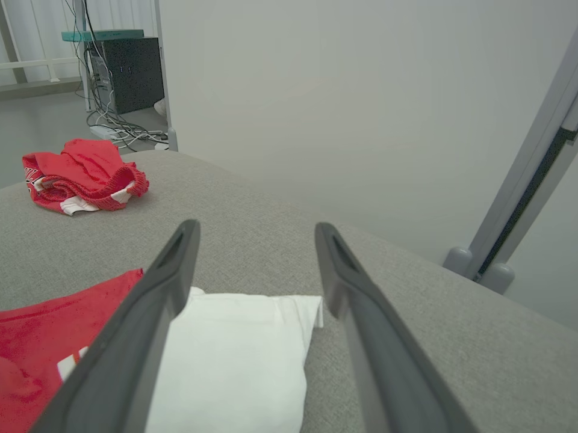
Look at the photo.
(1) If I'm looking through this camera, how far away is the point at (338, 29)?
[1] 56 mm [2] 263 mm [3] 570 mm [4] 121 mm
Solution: 3
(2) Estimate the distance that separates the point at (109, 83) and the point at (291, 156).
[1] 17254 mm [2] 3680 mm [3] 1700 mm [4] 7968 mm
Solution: 3
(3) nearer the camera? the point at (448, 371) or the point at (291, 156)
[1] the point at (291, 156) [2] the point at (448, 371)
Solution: 2
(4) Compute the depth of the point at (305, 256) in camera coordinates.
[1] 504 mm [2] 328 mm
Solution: 2
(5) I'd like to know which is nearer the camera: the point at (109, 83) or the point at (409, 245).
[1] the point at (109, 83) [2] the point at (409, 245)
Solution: 2
